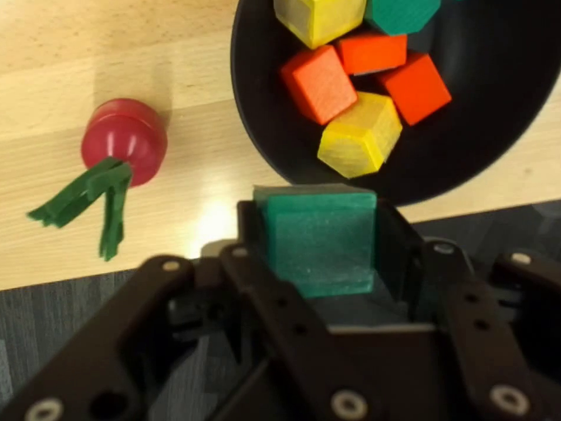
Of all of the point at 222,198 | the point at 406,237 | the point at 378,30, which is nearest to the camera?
the point at 406,237

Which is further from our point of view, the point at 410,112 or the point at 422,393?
the point at 410,112

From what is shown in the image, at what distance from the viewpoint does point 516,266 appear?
4.74 inches

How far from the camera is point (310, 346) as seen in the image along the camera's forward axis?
8.0 centimetres

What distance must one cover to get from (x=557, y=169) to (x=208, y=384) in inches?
61.79

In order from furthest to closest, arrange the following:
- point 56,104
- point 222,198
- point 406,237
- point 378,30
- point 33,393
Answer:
point 222,198, point 56,104, point 378,30, point 406,237, point 33,393

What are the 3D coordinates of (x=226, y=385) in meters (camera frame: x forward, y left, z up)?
(1.664, 0.210, -0.682)

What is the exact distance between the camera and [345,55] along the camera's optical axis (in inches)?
9.83

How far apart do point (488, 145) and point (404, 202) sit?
0.06m

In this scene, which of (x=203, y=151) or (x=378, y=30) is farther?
(x=203, y=151)

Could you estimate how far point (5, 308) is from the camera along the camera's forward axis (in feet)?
4.88

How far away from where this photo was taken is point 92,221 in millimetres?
329

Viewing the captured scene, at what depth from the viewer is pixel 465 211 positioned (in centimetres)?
34.7

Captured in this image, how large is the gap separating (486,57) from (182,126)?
0.20m

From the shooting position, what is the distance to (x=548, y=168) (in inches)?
13.14

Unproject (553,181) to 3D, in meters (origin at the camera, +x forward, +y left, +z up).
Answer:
(0.340, -0.205, 0.022)

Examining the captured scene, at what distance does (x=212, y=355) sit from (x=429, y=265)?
62.15 inches

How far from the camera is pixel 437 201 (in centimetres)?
34.1

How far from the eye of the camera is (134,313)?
9.5 centimetres

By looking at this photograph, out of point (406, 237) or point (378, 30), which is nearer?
point (406, 237)

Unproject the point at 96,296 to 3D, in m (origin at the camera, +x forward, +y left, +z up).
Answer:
(1.476, 0.648, -0.302)

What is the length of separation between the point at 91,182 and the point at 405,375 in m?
0.16

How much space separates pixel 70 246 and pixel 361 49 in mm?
264
